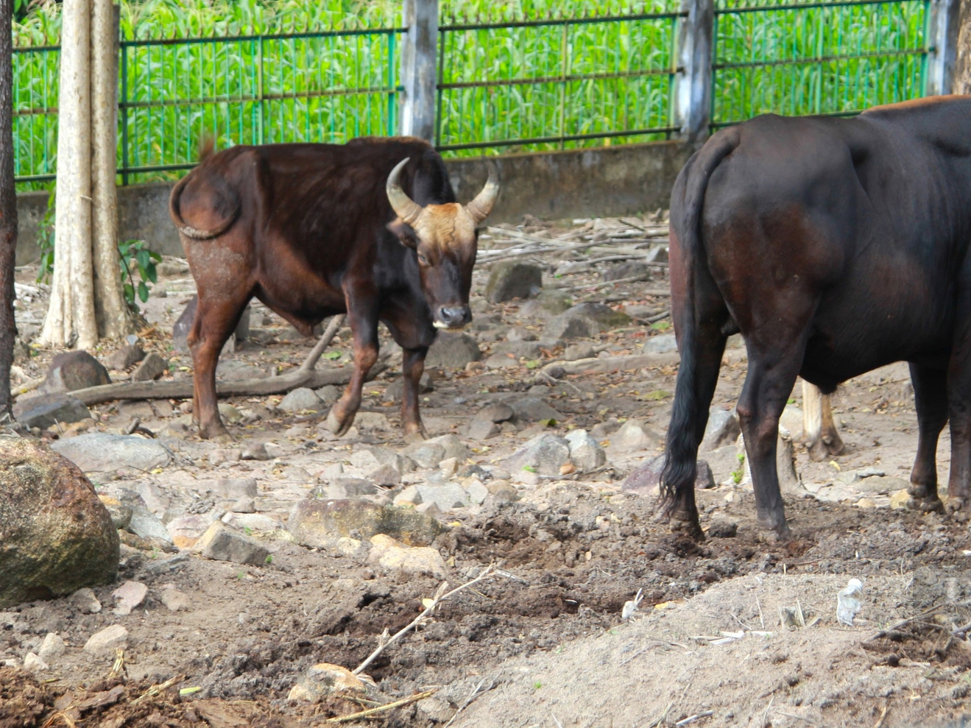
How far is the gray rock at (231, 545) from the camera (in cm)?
990.6
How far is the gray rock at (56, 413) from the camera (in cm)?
1440.6
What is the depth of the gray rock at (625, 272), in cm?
2128.1
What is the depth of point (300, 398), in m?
15.773
